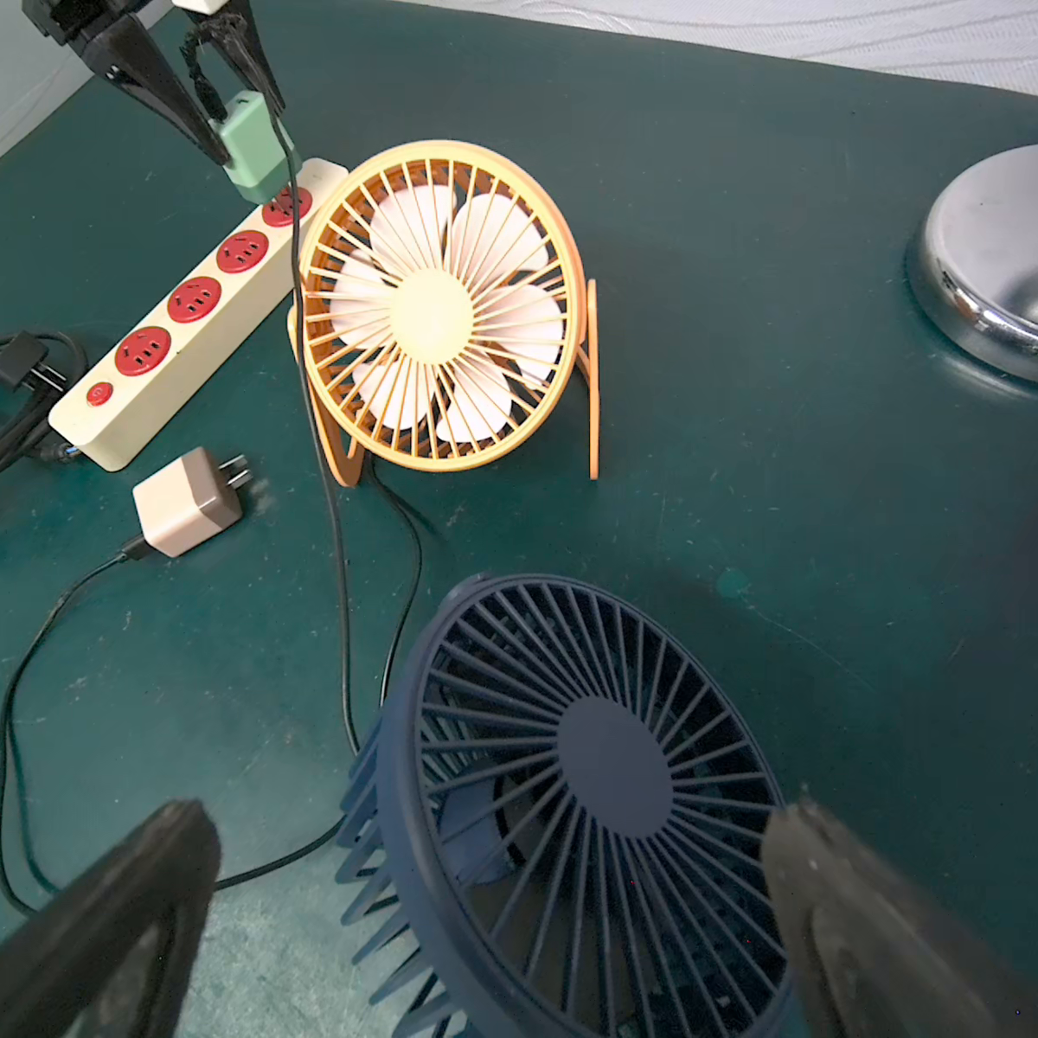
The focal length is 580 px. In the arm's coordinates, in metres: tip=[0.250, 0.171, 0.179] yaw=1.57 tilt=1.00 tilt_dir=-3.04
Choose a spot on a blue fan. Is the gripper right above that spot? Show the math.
Blue fan: at (582, 790)
Going straight down, the gripper lands at: (512, 852)
Offset right in the picture ≈ 0.018 m
Offset up in the picture ≈ 0.014 m
Picture right, in the arm's axes = (cos(yaw), sin(yaw)) = (cos(1.57), sin(1.57)) = (0.001, 1.000)
Picture up, in the arm's axes = (-sin(yaw), cos(yaw)) = (-1.000, 0.001)
Move = offset right · picture right + offset up · picture up = 0.018 · (0.001, 1.000) + 0.014 · (-1.000, 0.001) = (-0.014, 0.018) m
New position = tip + move = (0.250, 0.171) + (-0.014, 0.018) = (0.236, 0.189) m
Length of the move = √((-0.014)² + 0.018²) = 0.023 m
Lined up (within 0.02 m)? 0.023 ≥ 0.02, so no
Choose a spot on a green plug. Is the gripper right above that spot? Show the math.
Green plug: at (255, 148)
Going straight down, the gripper lands at: (512, 852)
Offset right in the picture ≈ -0.153 m
Offset up in the picture ≈ 0.353 m
Picture right, in the arm's axes = (cos(yaw), sin(yaw)) = (cos(1.57), sin(1.57)) = (0.001, 1.000)
Picture up, in the arm's axes = (-sin(yaw), cos(yaw)) = (-1.000, 0.001)
Move = offset right · picture right + offset up · picture up = -0.153 · (0.001, 1.000) + 0.353 · (-1.000, 0.001) = (-0.353, -0.153) m
New position = tip + move = (0.250, 0.171) + (-0.353, -0.153) = (-0.103, 0.018) m
Length of the move = √((-0.353)² + (-0.153)²) = 0.385 m
Lined up (within 0.02 m)? 0.385 ≥ 0.02, so no
